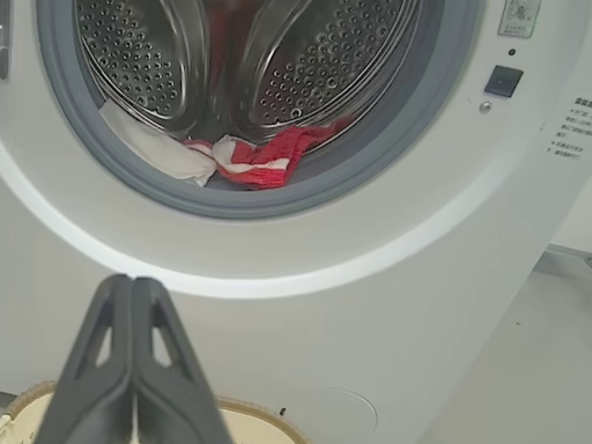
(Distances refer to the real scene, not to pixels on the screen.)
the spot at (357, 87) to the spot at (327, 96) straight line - 3 cm
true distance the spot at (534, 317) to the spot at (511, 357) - 17 cm
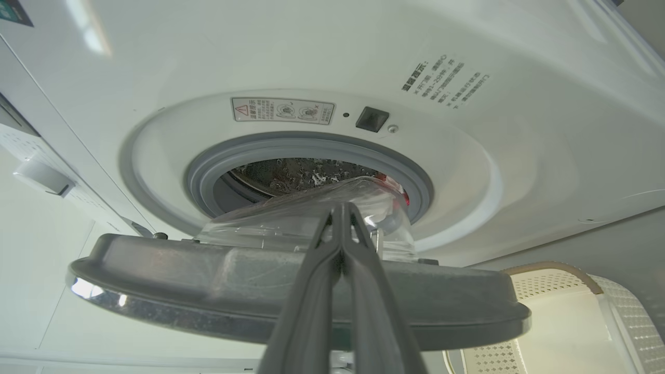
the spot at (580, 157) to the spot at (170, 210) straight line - 44 cm
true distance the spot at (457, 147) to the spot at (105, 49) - 25 cm
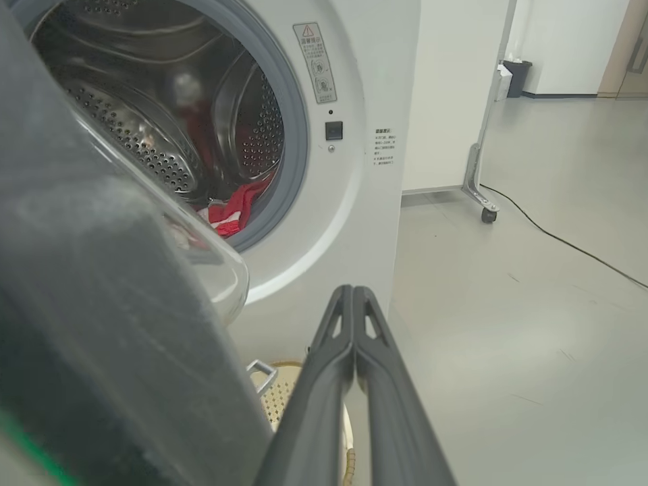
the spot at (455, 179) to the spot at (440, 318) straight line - 62 cm
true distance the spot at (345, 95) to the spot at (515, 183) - 127 cm
